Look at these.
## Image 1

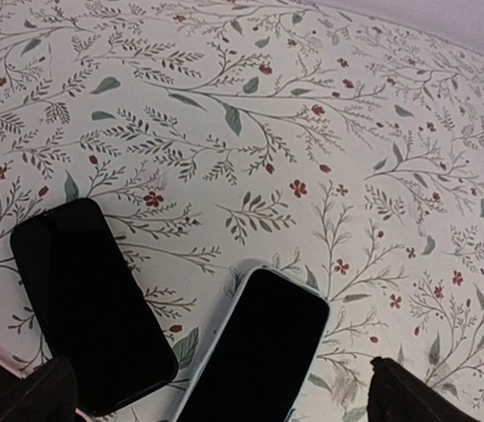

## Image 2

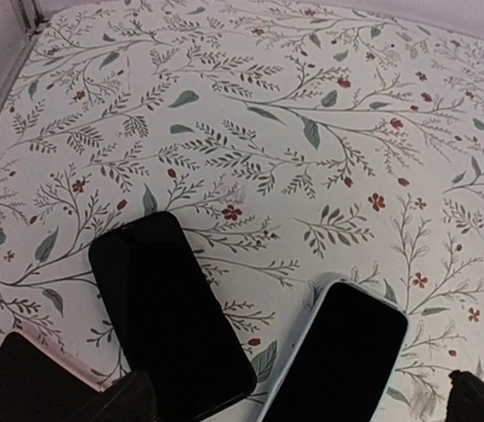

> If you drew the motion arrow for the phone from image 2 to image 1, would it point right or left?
left
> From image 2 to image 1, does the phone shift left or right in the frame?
left
